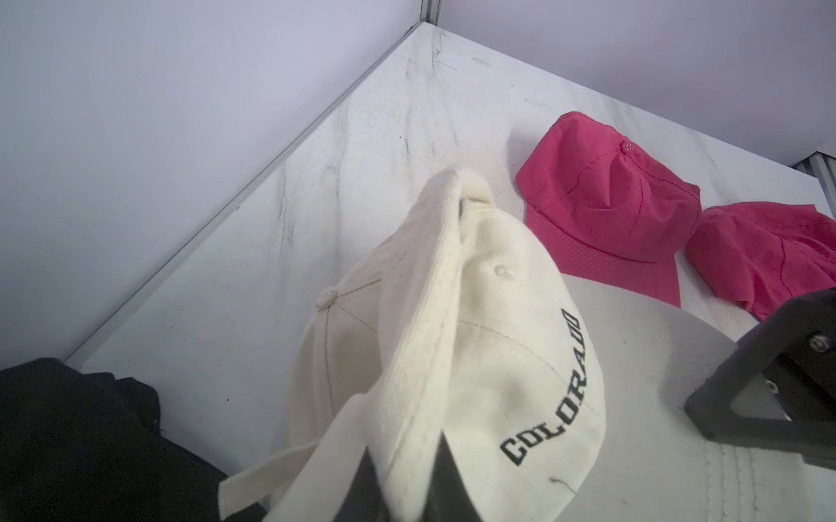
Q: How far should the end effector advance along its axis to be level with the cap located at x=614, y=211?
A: 231 millimetres
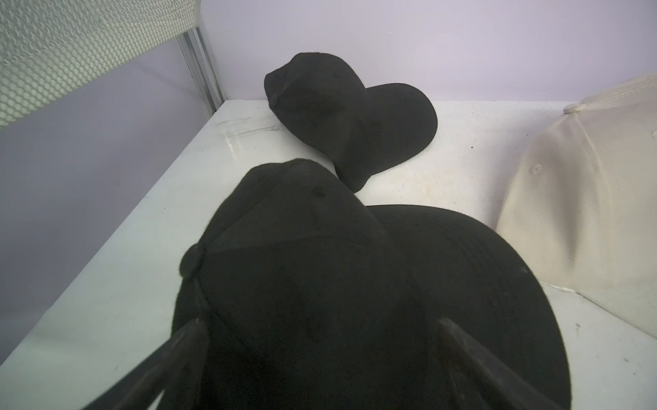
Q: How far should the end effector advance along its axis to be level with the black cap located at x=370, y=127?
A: 188 millimetres
